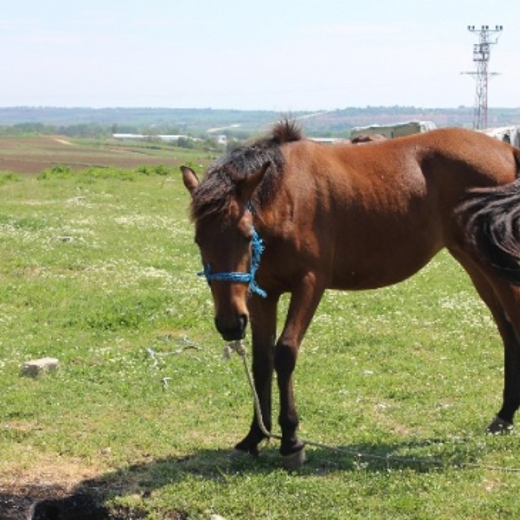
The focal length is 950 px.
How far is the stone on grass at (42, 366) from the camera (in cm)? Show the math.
Edges: (20, 370), (59, 363)
Actual size ≈ 41.4 cm
Apparent size = sqrt((59 - 20)^2 + (370 - 363)^2) = 40 px
Depth = focal length * actual size / apparent size = 950 * 41.4 / 40 = 983.2 cm
